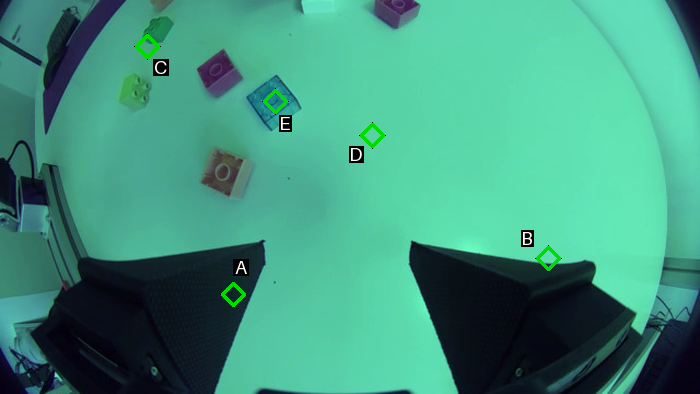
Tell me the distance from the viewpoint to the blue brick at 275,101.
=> 18.0 cm.
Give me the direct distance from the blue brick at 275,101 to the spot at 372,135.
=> 8.0 cm or so.
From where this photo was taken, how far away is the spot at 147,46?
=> Approximately 21.8 cm.
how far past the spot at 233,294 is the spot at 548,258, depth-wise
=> Around 9.1 cm, I think.
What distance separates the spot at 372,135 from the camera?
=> I'd say 19.2 cm.
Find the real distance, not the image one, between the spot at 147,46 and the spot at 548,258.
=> Estimated: 53.3 cm.
